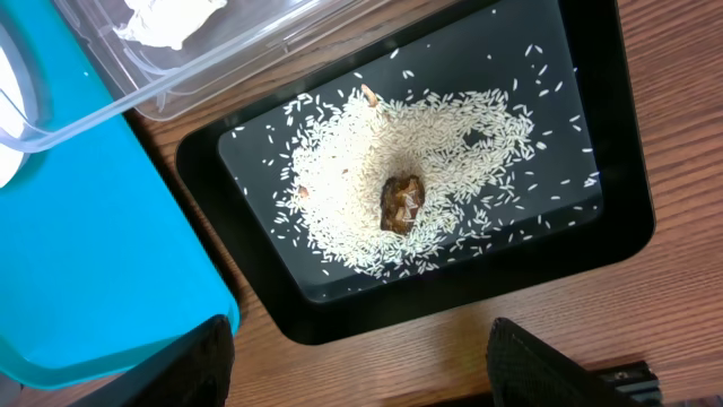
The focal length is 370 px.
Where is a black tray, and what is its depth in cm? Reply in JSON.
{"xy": [328, 309], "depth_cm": 32.2}
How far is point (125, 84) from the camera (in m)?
0.259
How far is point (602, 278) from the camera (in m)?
0.288
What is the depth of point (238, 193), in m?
0.288
